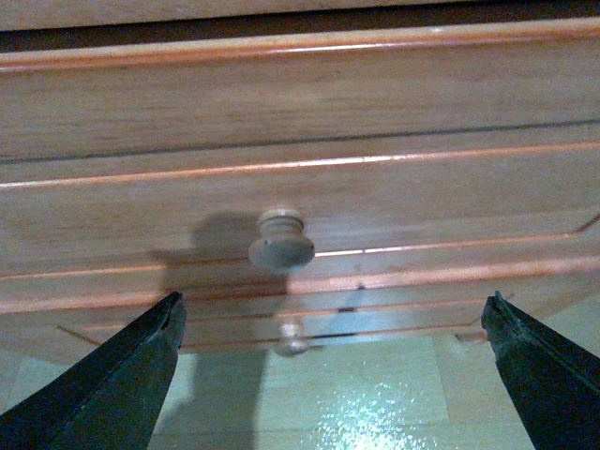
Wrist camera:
If you stretched a string from pixel x=322, y=170 straight to pixel x=82, y=417, how long would it be? A rough figure will do. About 8cm
What depth does the camera see pixel x=127, y=230 at? A rough figure will do. About 12cm
Say the depth of pixel x=109, y=348. A rough figure will do. About 8cm
Which object has the greater depth, pixel x=322, y=170 or pixel x=141, y=112? Pixel x=322, y=170
distance camera pixel x=257, y=139
A rough figure will do. About 9cm
